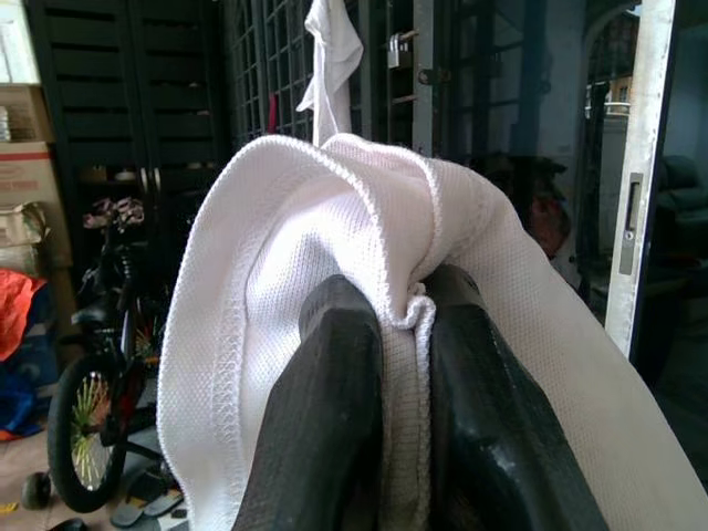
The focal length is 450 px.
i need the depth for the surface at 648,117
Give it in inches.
28.0 in
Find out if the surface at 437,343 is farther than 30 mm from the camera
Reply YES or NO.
YES
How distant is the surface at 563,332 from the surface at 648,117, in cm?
78.1 cm
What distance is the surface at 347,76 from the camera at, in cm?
96.3 cm
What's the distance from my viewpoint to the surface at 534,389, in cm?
6.1 cm
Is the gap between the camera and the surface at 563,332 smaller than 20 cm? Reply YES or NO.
YES
